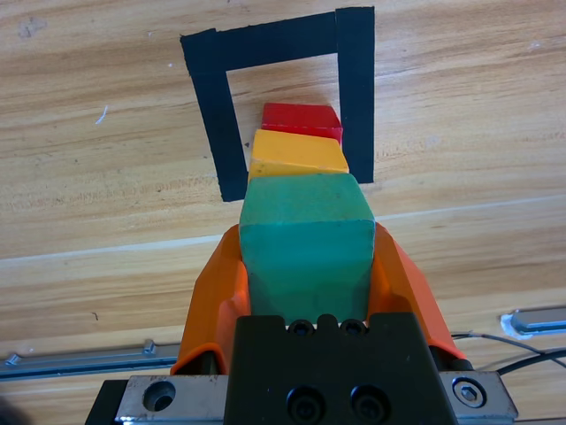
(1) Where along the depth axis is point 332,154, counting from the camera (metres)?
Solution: 0.152 m.
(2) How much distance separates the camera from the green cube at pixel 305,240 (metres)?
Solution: 0.109 m.
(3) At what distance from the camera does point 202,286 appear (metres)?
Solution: 0.103 m.
